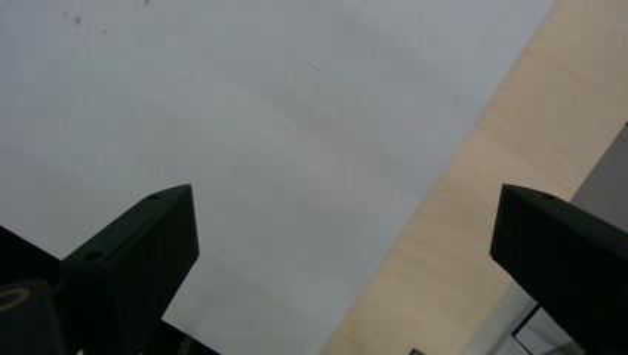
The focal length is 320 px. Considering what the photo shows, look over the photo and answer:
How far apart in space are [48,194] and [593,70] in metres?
0.512

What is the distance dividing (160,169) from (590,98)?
398mm

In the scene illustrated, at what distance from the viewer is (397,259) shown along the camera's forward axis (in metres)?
0.316

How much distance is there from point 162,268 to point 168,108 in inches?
9.46

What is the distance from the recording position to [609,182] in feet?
3.304

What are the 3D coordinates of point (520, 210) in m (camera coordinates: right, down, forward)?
(0.055, 0.009, 0.084)

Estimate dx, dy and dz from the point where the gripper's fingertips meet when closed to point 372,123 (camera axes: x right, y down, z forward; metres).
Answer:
(0.042, -0.053, 0.168)

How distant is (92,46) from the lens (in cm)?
27.6

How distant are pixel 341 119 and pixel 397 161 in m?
0.062

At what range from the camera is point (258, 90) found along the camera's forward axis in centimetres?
27.8

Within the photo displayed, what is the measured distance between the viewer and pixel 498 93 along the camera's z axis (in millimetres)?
296

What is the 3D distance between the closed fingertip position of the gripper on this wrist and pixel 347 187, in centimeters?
17.5

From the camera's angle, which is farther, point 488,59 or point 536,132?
point 536,132

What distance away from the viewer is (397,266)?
1.039 ft

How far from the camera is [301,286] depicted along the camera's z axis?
29.7cm

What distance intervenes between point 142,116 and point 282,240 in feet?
0.543

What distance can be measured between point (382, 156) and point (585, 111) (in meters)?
0.197

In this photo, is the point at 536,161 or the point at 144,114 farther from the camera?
the point at 536,161

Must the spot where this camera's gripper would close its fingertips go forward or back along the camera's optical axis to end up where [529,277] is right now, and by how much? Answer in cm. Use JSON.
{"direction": "back", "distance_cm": 3.0}

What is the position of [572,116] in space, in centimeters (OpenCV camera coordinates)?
(24.1, -5.7, 29.7)

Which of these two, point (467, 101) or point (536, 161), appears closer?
point (467, 101)

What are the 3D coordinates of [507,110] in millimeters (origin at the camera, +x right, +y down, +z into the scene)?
(180, -62, 298)

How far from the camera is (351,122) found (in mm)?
280

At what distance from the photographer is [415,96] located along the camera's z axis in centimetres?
27.7

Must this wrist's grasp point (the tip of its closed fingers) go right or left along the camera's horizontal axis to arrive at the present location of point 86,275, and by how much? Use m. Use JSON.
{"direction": "left", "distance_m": 0.049}
